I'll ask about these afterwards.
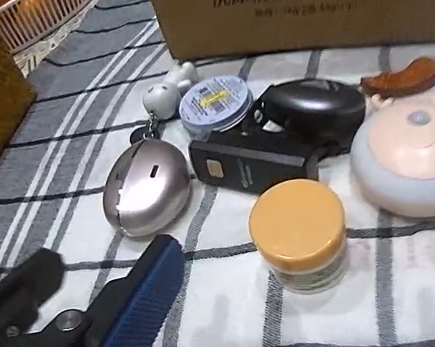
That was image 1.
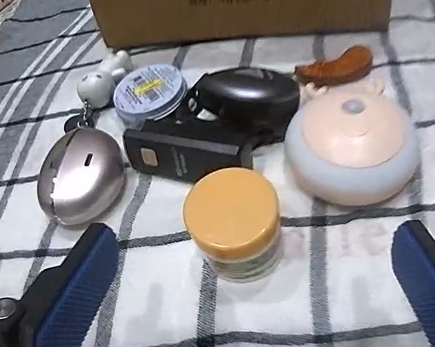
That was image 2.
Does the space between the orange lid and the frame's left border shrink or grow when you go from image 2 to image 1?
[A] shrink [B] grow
[B] grow
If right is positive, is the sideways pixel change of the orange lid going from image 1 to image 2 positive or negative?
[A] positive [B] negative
[B] negative
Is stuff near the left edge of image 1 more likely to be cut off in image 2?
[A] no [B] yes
[B] yes
